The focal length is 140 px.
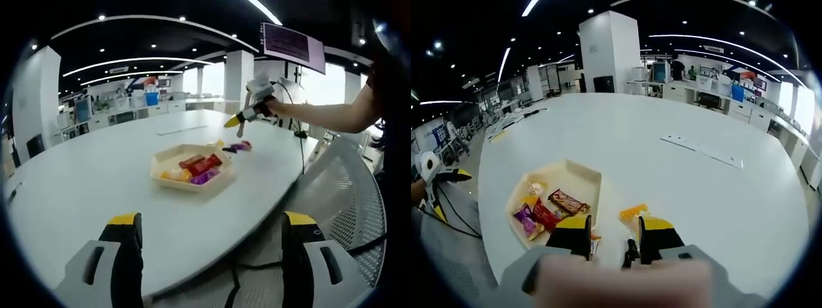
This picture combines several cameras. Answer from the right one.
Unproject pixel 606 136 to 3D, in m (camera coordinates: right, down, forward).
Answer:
(-0.027, -0.070, 0.459)

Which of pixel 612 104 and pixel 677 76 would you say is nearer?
pixel 612 104

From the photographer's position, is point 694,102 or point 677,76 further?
point 677,76

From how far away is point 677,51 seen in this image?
456.7cm

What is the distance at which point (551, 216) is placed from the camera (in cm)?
19.0

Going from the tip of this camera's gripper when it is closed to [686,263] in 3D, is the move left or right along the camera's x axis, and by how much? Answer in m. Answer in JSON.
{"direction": "right", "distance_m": 0.024}

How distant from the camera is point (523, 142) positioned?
1.652 ft

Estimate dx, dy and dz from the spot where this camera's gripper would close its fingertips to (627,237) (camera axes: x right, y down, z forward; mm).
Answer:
(8, 71, 56)

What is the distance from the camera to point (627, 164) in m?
0.332

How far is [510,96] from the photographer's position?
4.377 metres

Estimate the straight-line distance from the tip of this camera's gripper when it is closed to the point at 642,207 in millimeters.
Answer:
104

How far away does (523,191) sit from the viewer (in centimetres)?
24.3

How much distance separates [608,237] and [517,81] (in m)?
7.190

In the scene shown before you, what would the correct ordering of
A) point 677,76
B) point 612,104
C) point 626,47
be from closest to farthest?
point 612,104 < point 626,47 < point 677,76

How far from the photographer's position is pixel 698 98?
7.950ft

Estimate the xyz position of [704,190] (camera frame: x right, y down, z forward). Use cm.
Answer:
(19.1, 7.1, 23.7)

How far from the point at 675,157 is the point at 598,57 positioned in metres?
3.055

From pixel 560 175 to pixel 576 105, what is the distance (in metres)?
0.757

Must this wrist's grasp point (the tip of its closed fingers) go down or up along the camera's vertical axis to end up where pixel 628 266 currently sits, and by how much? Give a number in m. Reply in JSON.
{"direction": "down", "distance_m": 0.094}

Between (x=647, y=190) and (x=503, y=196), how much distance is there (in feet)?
1.186

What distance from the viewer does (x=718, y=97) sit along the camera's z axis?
2055mm

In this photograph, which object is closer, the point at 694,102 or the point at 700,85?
the point at 700,85

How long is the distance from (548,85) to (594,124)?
21.990 feet

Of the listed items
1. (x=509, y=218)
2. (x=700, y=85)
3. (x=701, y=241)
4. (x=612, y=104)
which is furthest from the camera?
(x=700, y=85)

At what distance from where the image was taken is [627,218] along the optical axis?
206 millimetres

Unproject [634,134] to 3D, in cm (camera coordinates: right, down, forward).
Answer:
(6.7, -7.7, 45.6)

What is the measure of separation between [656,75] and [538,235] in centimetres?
256.9
